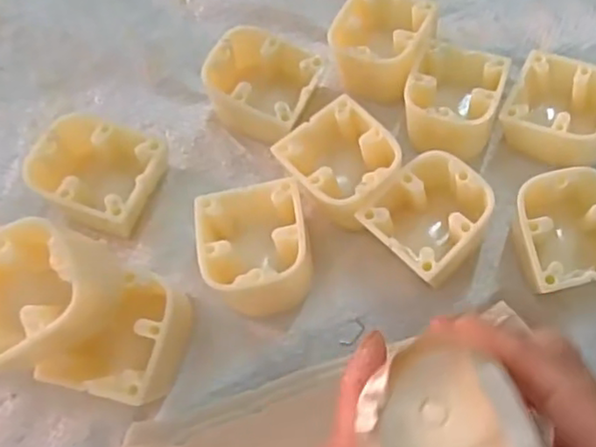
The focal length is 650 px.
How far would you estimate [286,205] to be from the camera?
32.6 cm

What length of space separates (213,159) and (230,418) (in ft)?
0.492

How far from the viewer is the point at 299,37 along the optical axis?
0.400 metres

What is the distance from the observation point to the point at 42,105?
412 millimetres

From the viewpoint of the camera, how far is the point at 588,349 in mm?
290

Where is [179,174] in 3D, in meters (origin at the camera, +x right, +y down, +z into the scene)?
(-0.061, -0.027, 0.373)

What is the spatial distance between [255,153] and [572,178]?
17.2 centimetres

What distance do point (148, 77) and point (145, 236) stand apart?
0.101m

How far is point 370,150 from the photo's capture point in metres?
0.330

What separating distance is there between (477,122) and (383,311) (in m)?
0.109

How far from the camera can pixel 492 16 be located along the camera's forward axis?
38.5 centimetres

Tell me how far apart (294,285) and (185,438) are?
0.079 meters

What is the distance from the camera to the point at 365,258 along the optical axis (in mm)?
333

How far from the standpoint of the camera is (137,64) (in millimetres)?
407

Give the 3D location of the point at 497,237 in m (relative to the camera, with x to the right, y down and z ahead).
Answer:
(0.105, 0.007, 0.326)

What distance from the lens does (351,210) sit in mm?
313

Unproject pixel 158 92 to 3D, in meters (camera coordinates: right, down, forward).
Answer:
(-0.077, -0.076, 0.400)
